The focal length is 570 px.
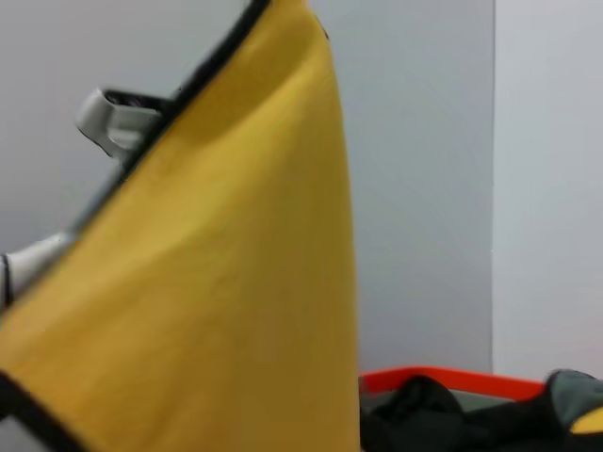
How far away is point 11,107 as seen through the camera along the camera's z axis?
76.0cm

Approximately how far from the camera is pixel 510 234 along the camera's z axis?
0.875 metres

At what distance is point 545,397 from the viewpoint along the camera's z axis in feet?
1.947

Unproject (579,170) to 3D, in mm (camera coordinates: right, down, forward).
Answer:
(358, -75, 759)

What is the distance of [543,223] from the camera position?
2.685 feet

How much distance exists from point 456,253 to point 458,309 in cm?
8.6

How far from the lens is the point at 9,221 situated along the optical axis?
29.77 inches

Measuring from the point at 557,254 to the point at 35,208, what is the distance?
708 millimetres

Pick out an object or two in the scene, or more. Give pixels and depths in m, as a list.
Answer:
- red-rimmed container (444, 379): 0.712 m

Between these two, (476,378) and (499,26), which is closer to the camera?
(476,378)

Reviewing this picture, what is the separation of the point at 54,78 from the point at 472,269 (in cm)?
66.5

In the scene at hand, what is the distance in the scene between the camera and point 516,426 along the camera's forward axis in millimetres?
609

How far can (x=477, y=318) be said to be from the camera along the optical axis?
0.890m

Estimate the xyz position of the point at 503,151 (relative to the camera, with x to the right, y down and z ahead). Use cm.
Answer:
(30.7, -12.0, 89.9)

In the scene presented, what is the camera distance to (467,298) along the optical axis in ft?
2.919

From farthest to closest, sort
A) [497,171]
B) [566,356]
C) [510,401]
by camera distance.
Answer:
[497,171]
[566,356]
[510,401]

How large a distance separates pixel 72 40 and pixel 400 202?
51.9cm

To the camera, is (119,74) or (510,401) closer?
(510,401)
